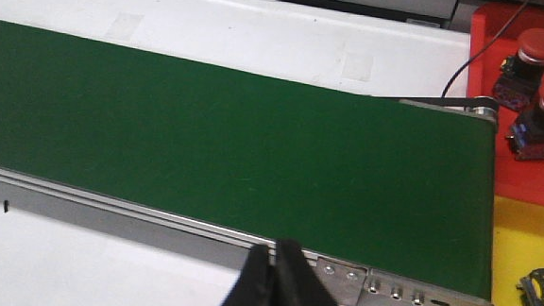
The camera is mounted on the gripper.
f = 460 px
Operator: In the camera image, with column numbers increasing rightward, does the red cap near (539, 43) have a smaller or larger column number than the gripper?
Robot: larger
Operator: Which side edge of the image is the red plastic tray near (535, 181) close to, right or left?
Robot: right
